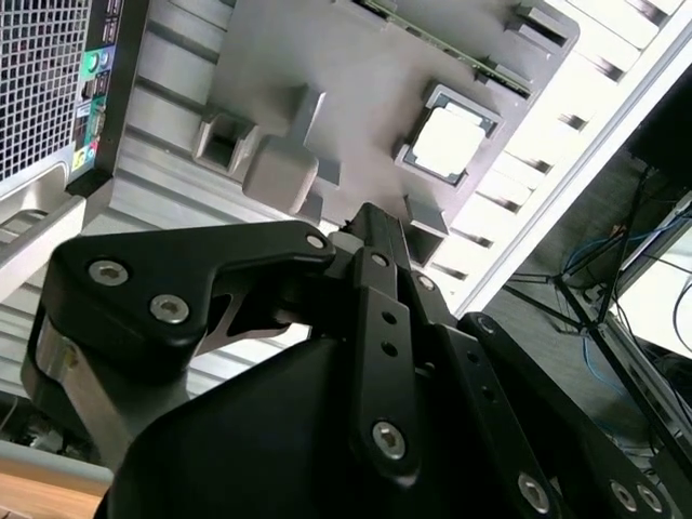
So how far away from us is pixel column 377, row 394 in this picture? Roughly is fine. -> About 7 cm from the camera.
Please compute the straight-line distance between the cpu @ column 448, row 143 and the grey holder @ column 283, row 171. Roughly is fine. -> Looks like 16 cm.
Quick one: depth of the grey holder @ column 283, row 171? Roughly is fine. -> 20 cm, roughly.
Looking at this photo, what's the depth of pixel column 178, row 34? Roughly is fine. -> It's roughly 30 cm from the lens.
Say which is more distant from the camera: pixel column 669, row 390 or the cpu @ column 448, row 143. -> My answer is pixel column 669, row 390.
